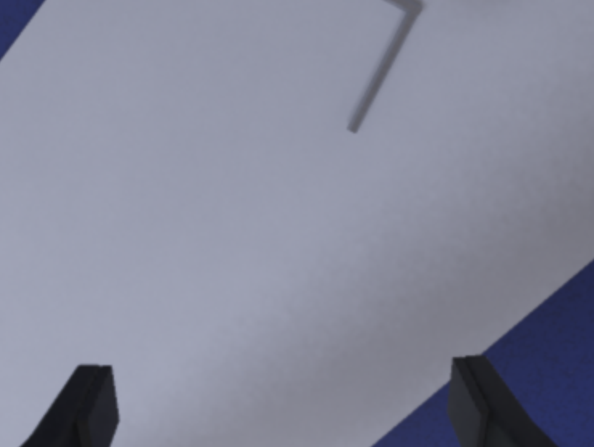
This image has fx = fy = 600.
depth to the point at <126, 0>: 25.5 centimetres
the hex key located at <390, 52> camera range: 25.8 centimetres
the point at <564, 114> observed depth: 27.2 centimetres
